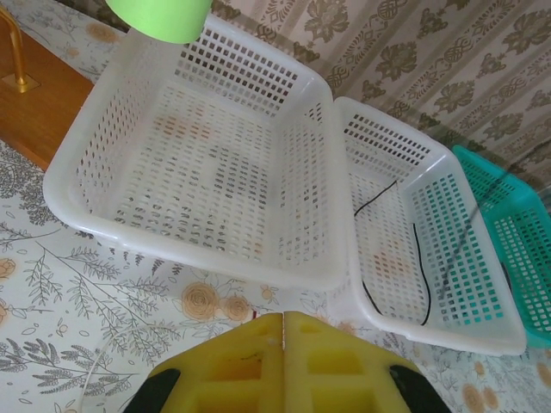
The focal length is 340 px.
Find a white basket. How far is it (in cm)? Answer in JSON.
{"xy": [200, 158], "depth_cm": 44.1}
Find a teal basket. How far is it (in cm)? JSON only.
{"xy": [517, 219], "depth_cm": 70.6}
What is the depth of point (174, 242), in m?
0.26
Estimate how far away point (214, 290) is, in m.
0.36
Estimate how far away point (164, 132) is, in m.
0.43
